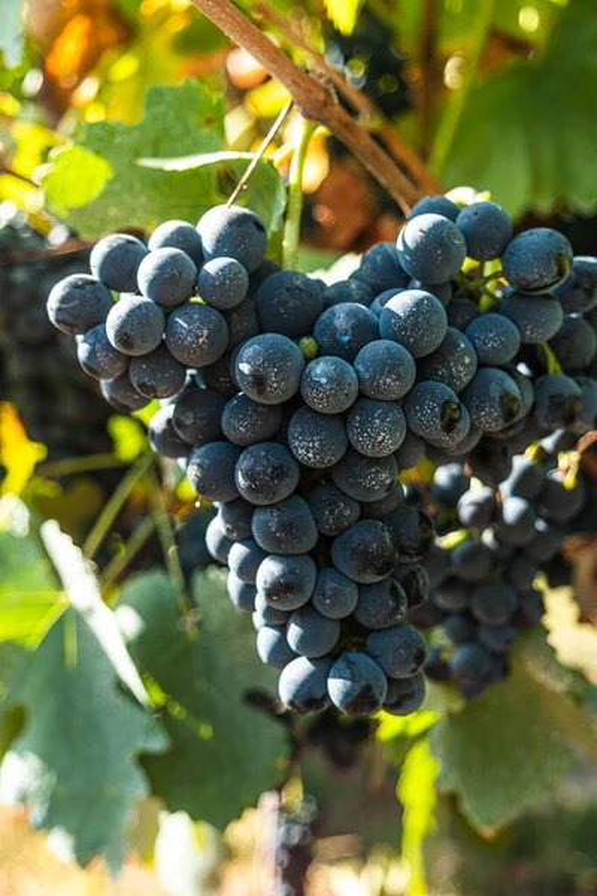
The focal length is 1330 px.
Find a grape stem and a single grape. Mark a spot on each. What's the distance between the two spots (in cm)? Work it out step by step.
Grape stem: at (296, 196), depth ≈ 30.3 cm
Single grape: at (364, 551), depth ≈ 26.6 cm
Offset in the image plane ≈ 7.9 cm
Depth offset = 30.3 - 26.6 = 3.7 cm
Total distance = √(offset in the image plane² + depth offset²) = √(7.9² + 3.7²) = 8.7 cm
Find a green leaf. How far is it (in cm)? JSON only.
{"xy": [203, 698], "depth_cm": 41.1}
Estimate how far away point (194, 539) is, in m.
0.420
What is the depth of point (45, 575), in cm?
41.2
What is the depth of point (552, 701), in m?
0.402
